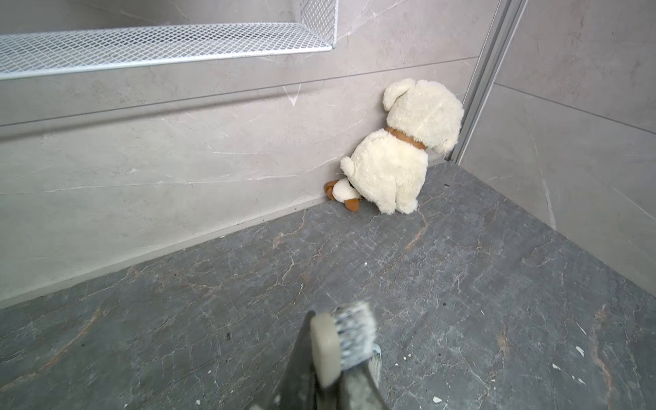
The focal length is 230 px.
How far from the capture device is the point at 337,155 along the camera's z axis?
48.9cm

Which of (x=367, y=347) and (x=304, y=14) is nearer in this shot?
(x=367, y=347)

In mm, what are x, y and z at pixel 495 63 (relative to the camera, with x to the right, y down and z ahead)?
(368, -272, 503)

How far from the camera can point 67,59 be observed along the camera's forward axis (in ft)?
0.59

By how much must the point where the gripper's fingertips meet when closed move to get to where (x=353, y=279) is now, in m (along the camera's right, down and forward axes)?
(0.040, 0.074, 0.270)

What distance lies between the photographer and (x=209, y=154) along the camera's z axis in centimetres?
37.3

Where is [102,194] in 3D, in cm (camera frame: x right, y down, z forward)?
(-33.2, -0.1, 33.8)

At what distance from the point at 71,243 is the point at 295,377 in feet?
1.60

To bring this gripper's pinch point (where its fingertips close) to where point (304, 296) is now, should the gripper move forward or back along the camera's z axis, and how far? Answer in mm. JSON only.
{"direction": "forward", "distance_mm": 251}

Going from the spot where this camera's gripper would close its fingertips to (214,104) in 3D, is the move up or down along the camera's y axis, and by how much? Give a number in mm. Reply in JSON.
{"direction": "up", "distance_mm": 176}

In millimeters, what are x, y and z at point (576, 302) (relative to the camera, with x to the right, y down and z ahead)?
(372, 149, 342)

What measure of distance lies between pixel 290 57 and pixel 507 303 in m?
0.47

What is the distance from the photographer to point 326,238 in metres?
0.42

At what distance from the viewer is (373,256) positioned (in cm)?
39.8

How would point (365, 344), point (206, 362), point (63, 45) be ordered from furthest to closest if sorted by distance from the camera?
point (206, 362) > point (63, 45) > point (365, 344)

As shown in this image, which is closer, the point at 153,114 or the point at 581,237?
the point at 153,114

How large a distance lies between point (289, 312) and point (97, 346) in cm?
24.6

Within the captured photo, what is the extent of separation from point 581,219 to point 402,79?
0.44 metres

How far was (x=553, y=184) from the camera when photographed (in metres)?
0.48

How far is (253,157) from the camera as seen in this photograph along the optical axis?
0.41m

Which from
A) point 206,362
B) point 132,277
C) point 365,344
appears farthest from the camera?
point 132,277

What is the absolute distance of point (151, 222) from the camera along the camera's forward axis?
394mm

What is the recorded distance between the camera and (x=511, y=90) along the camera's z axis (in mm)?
499

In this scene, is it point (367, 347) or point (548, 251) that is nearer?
point (367, 347)

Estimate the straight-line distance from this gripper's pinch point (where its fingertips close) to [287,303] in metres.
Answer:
0.27

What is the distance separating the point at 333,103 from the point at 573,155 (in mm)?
470

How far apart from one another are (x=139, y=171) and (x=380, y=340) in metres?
0.41
